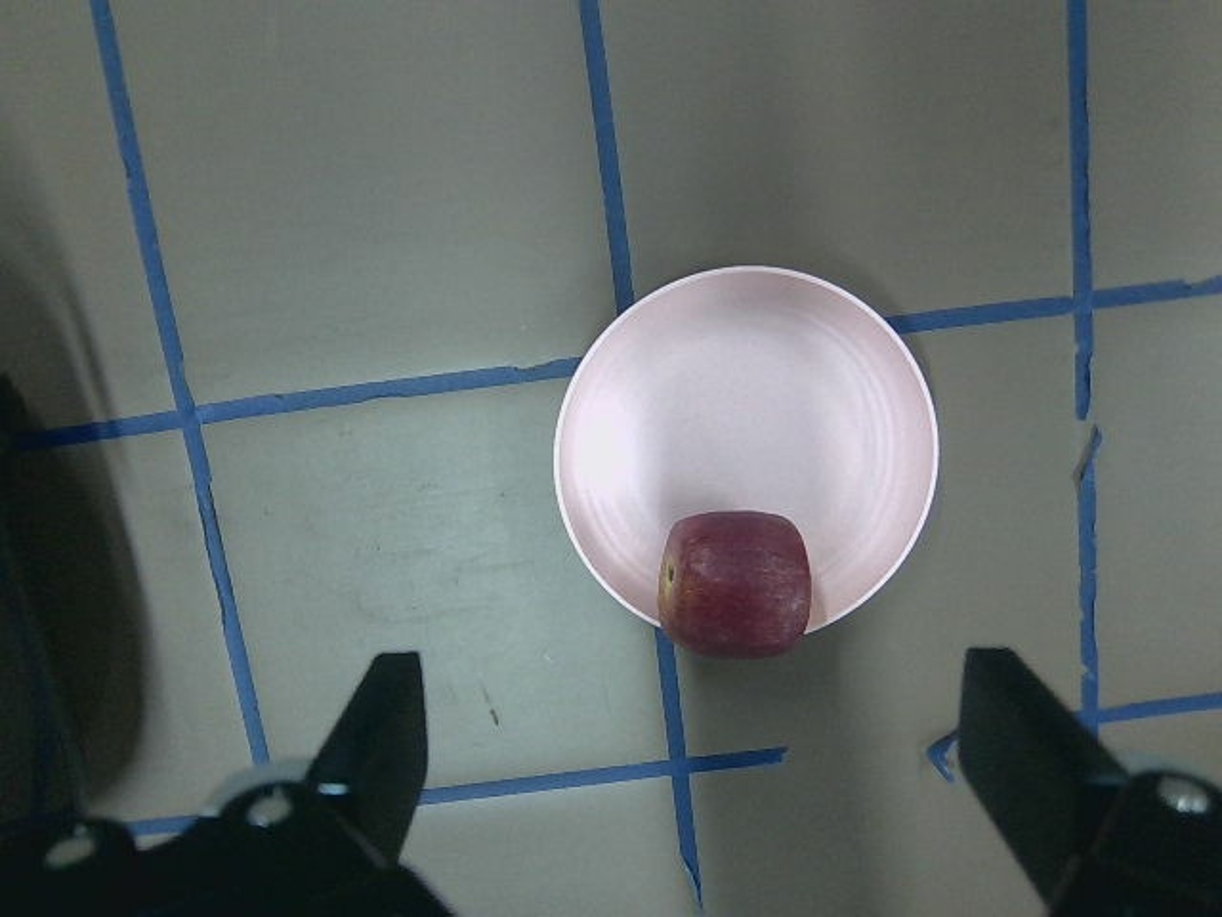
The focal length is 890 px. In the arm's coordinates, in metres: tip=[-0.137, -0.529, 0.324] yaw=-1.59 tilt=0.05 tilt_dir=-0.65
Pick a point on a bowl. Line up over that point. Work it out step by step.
Bowl: pixel (749, 386)
Spot straight below the gripper: (645, 428)
Offset right in the picture: about 0.056 m
Offset up in the picture: about 0.021 m
Picture right, in the arm's axes = (cos(yaw), sin(yaw)) = (cos(-1.59), sin(-1.59)) = (-0.019, -1.000)
Picture up, in the arm's axes = (-sin(yaw), cos(yaw)) = (1.000, -0.019)
Move = offset right * picture right + offset up * picture up = 0.056 * (-0.019, -1.000) + 0.021 * (1.000, -0.019) = (0.020, -0.056) m
New position = tip + move = (-0.137, -0.529) + (0.020, -0.056) = (-0.117, -0.585) m
Length of the move = sqrt(0.020^2 + (-0.056)^2) = 0.059 m
Lined up before the move (within 0.02 m)? 0.059 >= 0.02, so no
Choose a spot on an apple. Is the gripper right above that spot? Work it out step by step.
Apple: pixel (736, 568)
Spot straight below the gripper: (645, 428)
Offset right in the picture: about 0.040 m
Offset up in the picture: about -0.056 m
Picture right, in the arm's axes = (cos(yaw), sin(yaw)) = (cos(-1.59), sin(-1.59)) = (-0.019, -1.000)
Picture up, in the arm's axes = (-sin(yaw), cos(yaw)) = (1.000, -0.019)
Move = offset right * picture right + offset up * picture up = 0.040 * (-0.019, -1.000) + (-0.056) * (1.000, -0.019) = (-0.057, -0.039) m
New position = tip + move = (-0.137, -0.529) + (-0.057, -0.039) = (-0.194, -0.568) m
Length of the move = sqrt((-0.057)^2 + (-0.039)^2) = 0.069 m
Lined up (within 0.02 m)? 0.069 >= 0.02, so no
